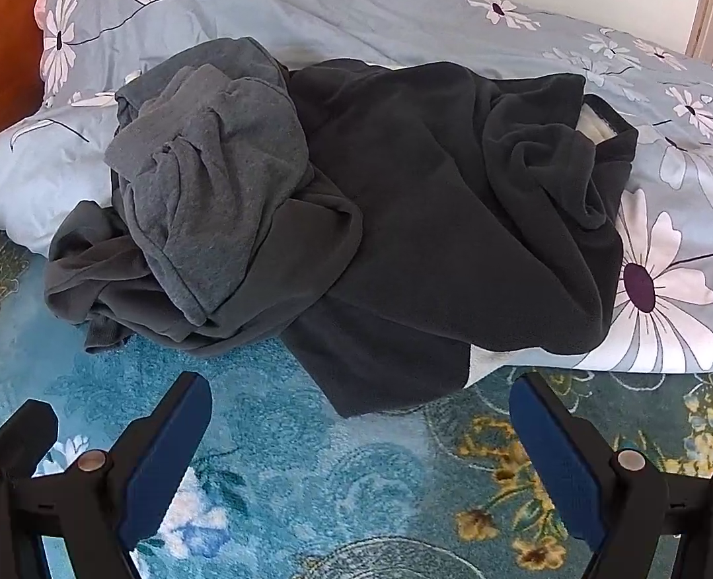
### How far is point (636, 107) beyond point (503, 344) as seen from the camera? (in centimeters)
Roughly 22.5 cm farther from the camera.

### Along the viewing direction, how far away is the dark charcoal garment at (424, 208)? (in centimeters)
Close to 33.1 cm.

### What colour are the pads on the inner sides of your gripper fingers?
Dark blue

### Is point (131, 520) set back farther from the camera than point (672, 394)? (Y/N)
N

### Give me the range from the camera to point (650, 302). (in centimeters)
Close to 28.8 cm.

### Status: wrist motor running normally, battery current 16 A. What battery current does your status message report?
The reported battery current is 16 A.

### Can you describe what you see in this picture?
Crumpled dark grey clothing lies on pale floral bedding, with a blue and green flowered fabric below it and two gripper fingers in the foreground.

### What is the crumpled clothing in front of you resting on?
It is lying on flower-patterned bedding, partly hanging over the edge nearest you.

